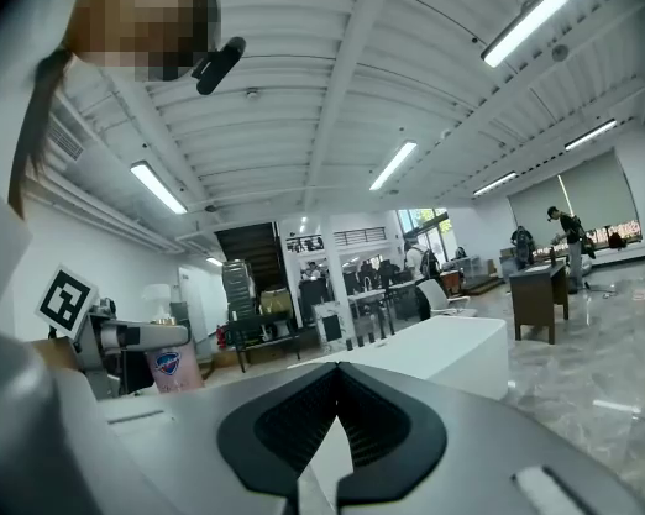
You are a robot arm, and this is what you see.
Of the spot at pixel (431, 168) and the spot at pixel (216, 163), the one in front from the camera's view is the spot at pixel (216, 163).
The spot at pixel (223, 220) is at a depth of 347 centimetres.
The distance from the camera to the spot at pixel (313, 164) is 250 centimetres.
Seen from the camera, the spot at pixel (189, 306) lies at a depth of 428 centimetres.
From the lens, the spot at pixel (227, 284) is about 350 centimetres away.
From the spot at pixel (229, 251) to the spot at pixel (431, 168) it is 460 centimetres.
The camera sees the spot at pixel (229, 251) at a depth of 416 centimetres.
